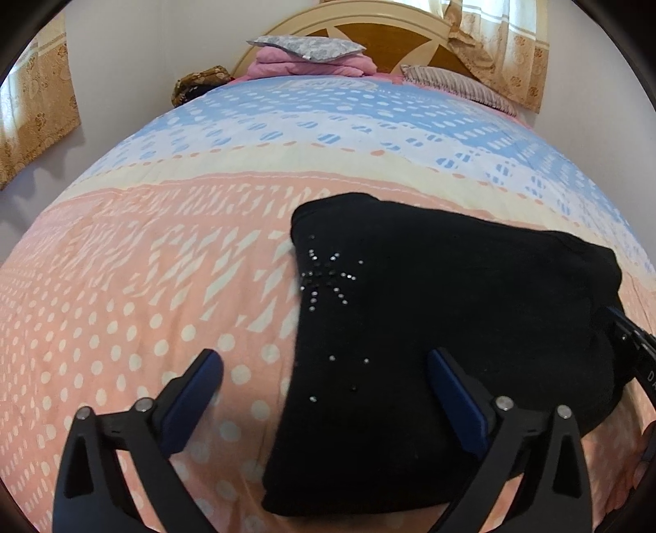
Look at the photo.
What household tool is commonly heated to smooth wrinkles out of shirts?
A clothes iron

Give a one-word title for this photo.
Bedroom

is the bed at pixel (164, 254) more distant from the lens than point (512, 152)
No

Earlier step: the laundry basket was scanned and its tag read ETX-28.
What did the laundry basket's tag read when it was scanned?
ETX-28

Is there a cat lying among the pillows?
No, there is no cat in view.

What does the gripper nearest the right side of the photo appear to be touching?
A dark folded cloth

